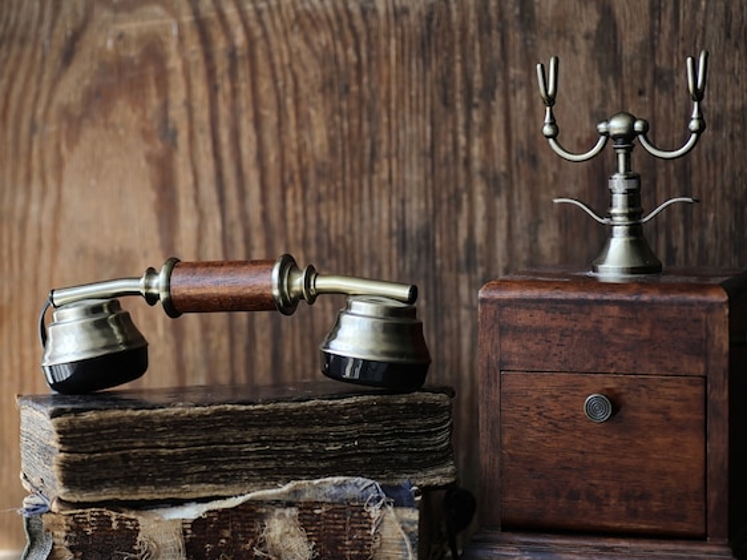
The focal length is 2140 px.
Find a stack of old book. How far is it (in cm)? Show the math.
Pixel: (234, 502)
Endpoints: (23, 510), (453, 482)
Size in the image = √((453 - 23)² + (510 - 482)²) = 431 px
True size ≈ 24.7 cm
Depth = focal length · true size / size in the image = 2140 · 24.7 / 431 = 122.6 cm
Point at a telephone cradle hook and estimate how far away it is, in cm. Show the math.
Pixel: (625, 181)
Endpoints: (625, 112), (625, 274)
Size in the image = 274 - 112 = 162 px
True size ≈ 9.6 cm
Depth = focal length · true size / size in the image = 2140 · 9.6 / 162 = 126.8 cm
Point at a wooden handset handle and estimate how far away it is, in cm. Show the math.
Pixel: (230, 287)
Endpoints: (49, 293), (414, 285)
Size in the image = √((414 - 49)² + (293 - 285)²) = 365 px
True size ≈ 21.7 cm
Depth = focal length · true size / size in the image = 2140 · 21.7 / 365 = 127.2 cm
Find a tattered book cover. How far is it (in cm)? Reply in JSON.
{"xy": [234, 558], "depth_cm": 122.6}
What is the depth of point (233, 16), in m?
1.421
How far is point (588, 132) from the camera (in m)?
1.381
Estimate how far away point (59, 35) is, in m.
1.437
